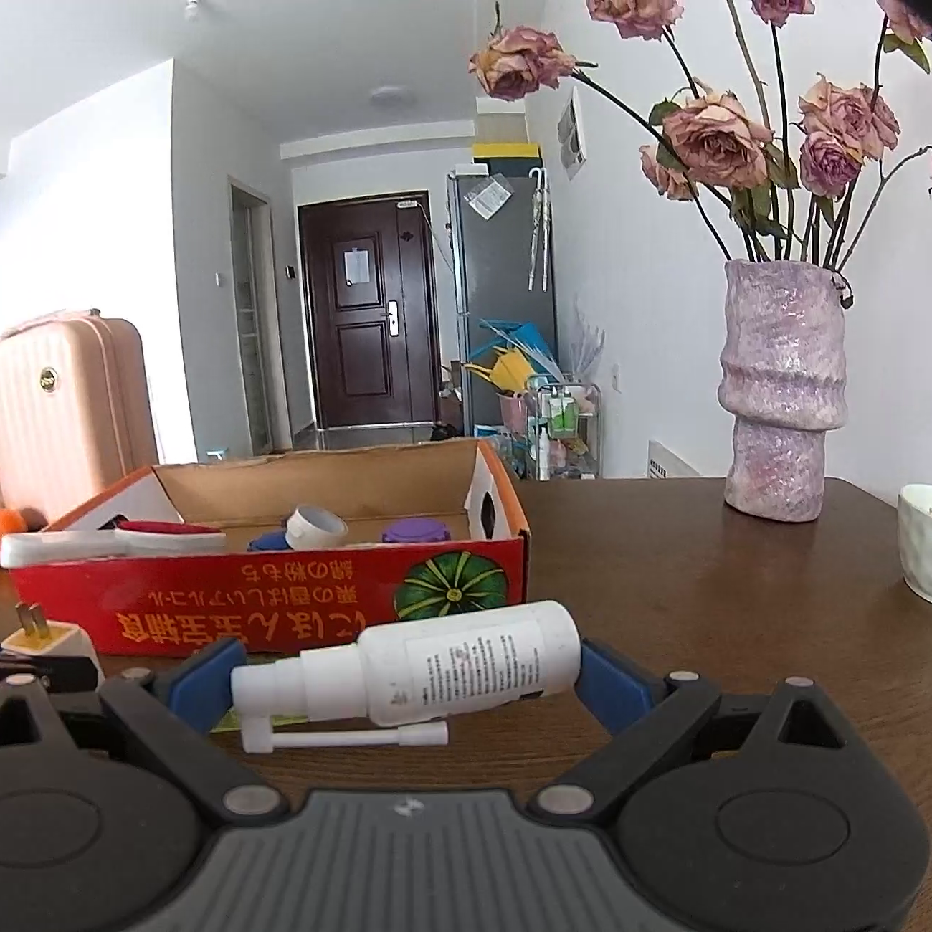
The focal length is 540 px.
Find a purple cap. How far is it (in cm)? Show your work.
Position in the image: (403, 529)
Edges: (384, 530), (448, 530)
Apparent span = 448 - 384 = 64 px
Actual span ≈ 5.0 cm
Distance = focal length × actual span / apparent span = 540 × 5.0 / 64 = 42.2 cm
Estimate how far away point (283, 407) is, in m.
3.98
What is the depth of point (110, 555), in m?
0.29
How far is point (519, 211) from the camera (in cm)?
256.2
